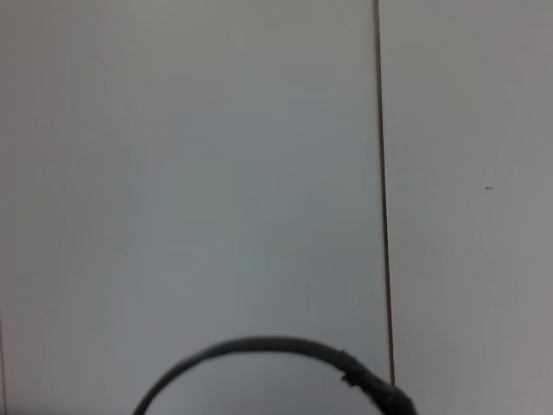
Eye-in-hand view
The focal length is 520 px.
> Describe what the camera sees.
Most of the view is filled by plain, pale grey-white panels with a thin, dark, nearly vertical gap between two of them. At the bottom, a dark, blurry cable-like curve arches into view. The scene is rather dim and otherwise almost bare.
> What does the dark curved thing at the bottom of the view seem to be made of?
Probably rubber or plastic
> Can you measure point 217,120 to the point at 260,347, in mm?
201mm
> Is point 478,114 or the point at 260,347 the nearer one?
point 478,114
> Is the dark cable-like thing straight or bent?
Bent into an arch
